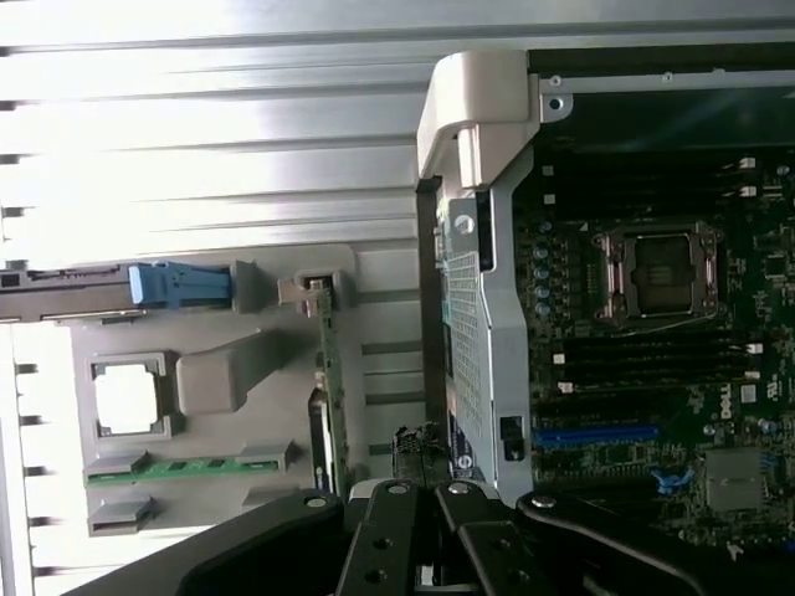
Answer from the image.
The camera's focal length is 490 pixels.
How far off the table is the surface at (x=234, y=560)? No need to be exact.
roughly 294 millimetres
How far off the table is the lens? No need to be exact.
roughly 377 millimetres
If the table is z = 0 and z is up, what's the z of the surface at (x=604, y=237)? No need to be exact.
roughly 18 millimetres
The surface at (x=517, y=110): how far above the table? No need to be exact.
roughly 168 millimetres
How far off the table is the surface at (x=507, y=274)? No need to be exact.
roughly 152 millimetres
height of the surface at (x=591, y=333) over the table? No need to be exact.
roughly 16 millimetres
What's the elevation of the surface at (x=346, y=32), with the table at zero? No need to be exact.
roughly 0 millimetres
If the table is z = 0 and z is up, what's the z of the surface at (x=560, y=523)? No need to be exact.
roughly 285 millimetres
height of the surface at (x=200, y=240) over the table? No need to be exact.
roughly 0 millimetres
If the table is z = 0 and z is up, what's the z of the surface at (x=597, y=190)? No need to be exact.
roughly 19 millimetres
